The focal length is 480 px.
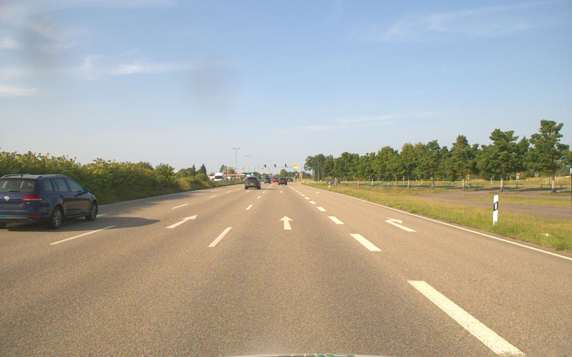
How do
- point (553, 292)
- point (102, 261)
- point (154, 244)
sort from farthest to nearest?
point (154, 244) → point (102, 261) → point (553, 292)

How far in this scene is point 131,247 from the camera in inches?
407

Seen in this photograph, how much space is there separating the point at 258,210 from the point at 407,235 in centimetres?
1018

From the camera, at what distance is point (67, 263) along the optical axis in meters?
8.44

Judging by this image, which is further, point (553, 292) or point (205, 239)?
point (205, 239)

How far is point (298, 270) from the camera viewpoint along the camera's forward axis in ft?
26.0

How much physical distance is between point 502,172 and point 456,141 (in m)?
11.2

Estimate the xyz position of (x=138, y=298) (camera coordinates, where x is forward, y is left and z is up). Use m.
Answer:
(6.07, 1.92, -1.48)

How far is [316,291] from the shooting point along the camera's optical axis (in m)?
6.56

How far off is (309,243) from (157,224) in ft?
20.3

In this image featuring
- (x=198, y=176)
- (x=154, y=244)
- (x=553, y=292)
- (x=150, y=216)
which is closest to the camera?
(x=553, y=292)

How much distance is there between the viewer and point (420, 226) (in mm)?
15498

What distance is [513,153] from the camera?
64.0m

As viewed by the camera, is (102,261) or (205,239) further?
(205,239)

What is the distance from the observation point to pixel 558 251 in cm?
1038

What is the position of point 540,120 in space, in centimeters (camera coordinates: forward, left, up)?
(5682, -2953, 615)

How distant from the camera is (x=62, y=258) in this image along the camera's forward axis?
8.91 meters

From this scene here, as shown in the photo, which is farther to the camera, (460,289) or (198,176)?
(198,176)

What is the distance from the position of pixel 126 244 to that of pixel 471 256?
7390 mm

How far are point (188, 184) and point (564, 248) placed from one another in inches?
1717

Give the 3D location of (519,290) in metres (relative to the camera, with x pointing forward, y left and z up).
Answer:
(6.67, -3.17, -1.52)

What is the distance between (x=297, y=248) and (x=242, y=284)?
362 cm

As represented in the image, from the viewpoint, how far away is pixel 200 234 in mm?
12701
